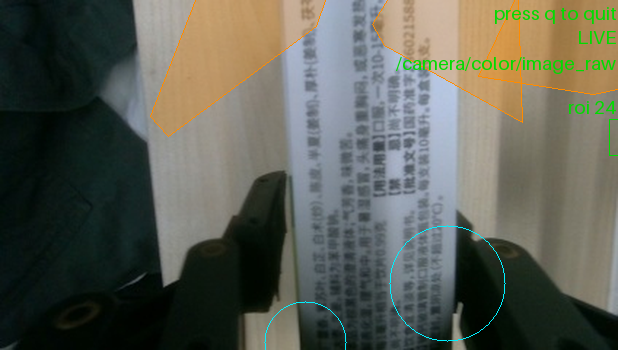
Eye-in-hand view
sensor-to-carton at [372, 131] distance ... 7.3 cm.
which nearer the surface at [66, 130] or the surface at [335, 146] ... The surface at [335, 146].
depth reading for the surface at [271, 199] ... 8.9 cm.
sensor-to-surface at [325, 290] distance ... 7.5 cm.
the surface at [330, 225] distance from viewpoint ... 7.4 cm.
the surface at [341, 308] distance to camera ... 7.8 cm.
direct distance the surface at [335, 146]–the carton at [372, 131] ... 0.9 cm.
